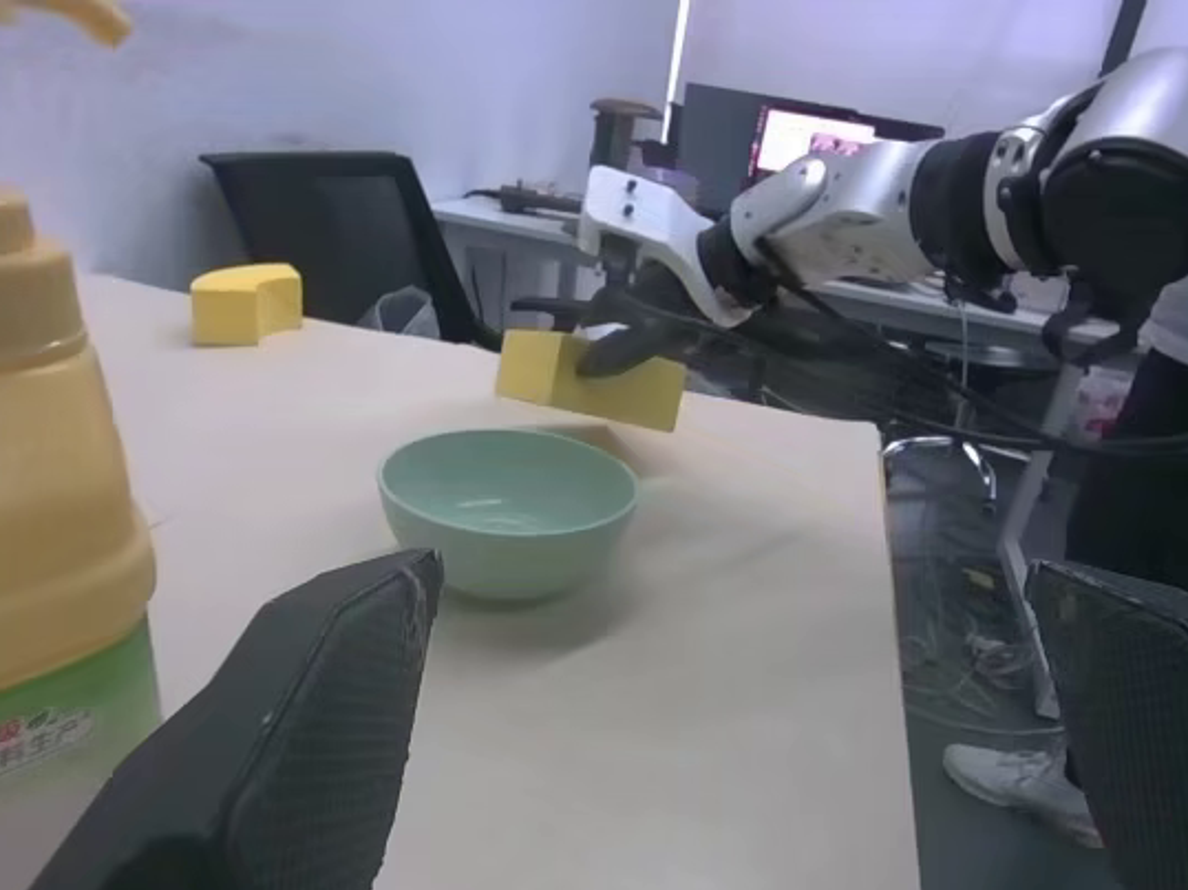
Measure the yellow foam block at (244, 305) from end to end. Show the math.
Real size: about 9.7 cm
Edges: (194, 309), (301, 301)
Size in pixels = sqrt((301 - 194)^2 + (309 - 301)^2) = 107 px
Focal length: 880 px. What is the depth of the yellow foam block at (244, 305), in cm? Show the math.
Distance = focal length * real size / size in pixels = 880 * 9.7 / 107 = 79.8 cm
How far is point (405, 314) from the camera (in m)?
1.093
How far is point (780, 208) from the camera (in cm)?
46.2
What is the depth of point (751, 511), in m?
0.550
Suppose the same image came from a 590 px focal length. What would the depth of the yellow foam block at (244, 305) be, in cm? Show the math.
Distance = focal length * real size / size in pixels = 590 * 9.7 / 107 = 53.5 cm
